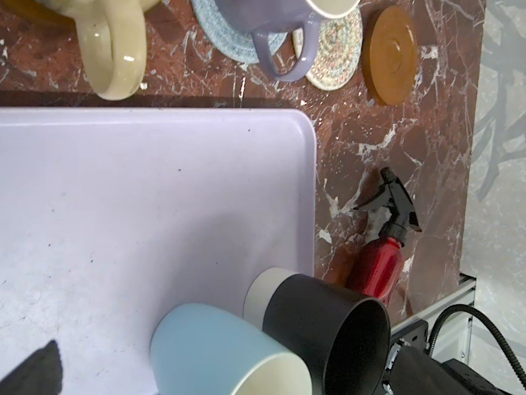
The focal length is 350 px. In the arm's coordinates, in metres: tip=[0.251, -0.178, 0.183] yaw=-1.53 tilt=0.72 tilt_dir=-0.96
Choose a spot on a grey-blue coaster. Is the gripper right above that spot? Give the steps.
Grey-blue coaster: at (233, 41)
Where the gripper would land: (67, 229)
Gap right in the image ≈ 0.133 m
Gap up in the image ≈ 0.129 m
Image right, in the arm's axes = (cos(yaw), sin(yaw)) = (cos(-1.53), sin(-1.53)) = (0.041, -0.999)
Image up, in the arm's axes = (-sin(yaw), cos(yaw)) = (0.999, 0.041)
Move = gap right × image right + gap up × image up = 0.133 × (0.041, -0.999) + 0.129 × (0.999, 0.041) = (0.134, -0.128) m
Target = tip + move = (0.251, -0.178) + (0.134, -0.128) = (0.385, -0.306) m
Length of the move = √(0.134² + (-0.128)²) = 0.185 m
Lined up (within 0.02 m)? 0.185 ≥ 0.02, so no
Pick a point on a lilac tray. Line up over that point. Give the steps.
Lilac tray: at (91, 217)
Where the gripper would land: (67, 229)
Gap right in the image ≈ 0.016 m
Gap up in the image ≈ 0.004 m
Image right, in the arm's axes = (cos(yaw), sin(yaw)) = (cos(-1.53), sin(-1.53)) = (0.041, -0.999)
Image up, in the arm's axes = (-sin(yaw), cos(yaw)) = (0.999, 0.041)
Move = gap right × image right + gap up × image up = 0.016 × (0.041, -0.999) + 0.004 × (0.999, 0.041) = (0.005, -0.016) m
Target = tip + move = (0.251, -0.178) + (0.005, -0.016) = (0.256, -0.194) m
Length of the move = √(0.005² + (-0.016)²) = 0.017 m
Lined up already (within 0.02 m)? 0.017 < 0.02, so yes
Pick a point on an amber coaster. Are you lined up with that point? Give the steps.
Amber coaster: at (391, 43)
Where the gripper would land: (67, 229)
Gap right in the image ≈ 0.375 m
Gap up in the image ≈ 0.159 m
Image right, in the arm's axes = (cos(yaw), sin(yaw)) = (cos(-1.53), sin(-1.53)) = (0.041, -0.999)
Image up, in the arm's axes = (-sin(yaw), cos(yaw)) = (0.999, 0.041)
Move = gap right × image right + gap up × image up = 0.375 × (0.041, -0.999) + 0.159 × (0.999, 0.041) = (0.174, -0.368) m
Target = tip + move = (0.251, -0.178) + (0.174, -0.368) = (0.425, -0.546) m
Length of the move = √(0.174² + (-0.368)²) = 0.407 m
Lined up (within 0.02 m)? 0.407 ≥ 0.02, so no
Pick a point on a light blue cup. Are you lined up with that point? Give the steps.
Light blue cup: at (233, 381)
Where the gripper would land: (67, 229)
Gap right in the image ≈ 0.060 m
Gap up in the image ≈ -0.071 m
Image right, in the arm's axes = (cos(yaw), sin(yaw)) = (cos(-1.53), sin(-1.53)) = (0.041, -0.999)
Image up, in the arm's axes = (-sin(yaw), cos(yaw)) = (0.999, 0.041)
Move = gap right × image right + gap up × image up = 0.060 × (0.041, -0.999) + (-0.071) × (0.999, 0.041) = (-0.068, -0.063) m
Target = tip + move = (0.251, -0.178) + (-0.068, -0.063) = (0.183, -0.241) m
Length of the move = √((-0.068)² + (-0.063)²) = 0.093 m
Lined up (within 0.02 m)? 0.093 ≥ 0.02, so no
